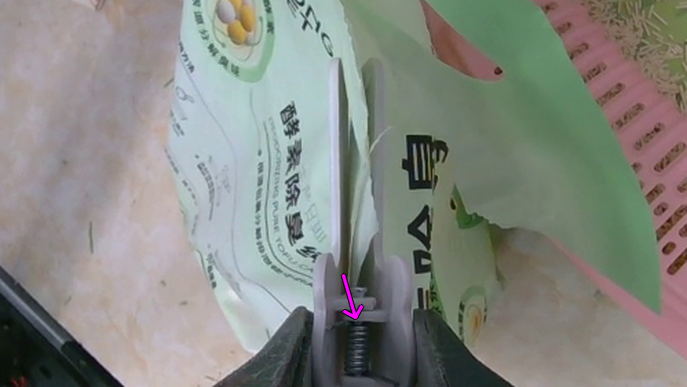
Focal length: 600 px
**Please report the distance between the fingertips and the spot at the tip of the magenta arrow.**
1.6 cm

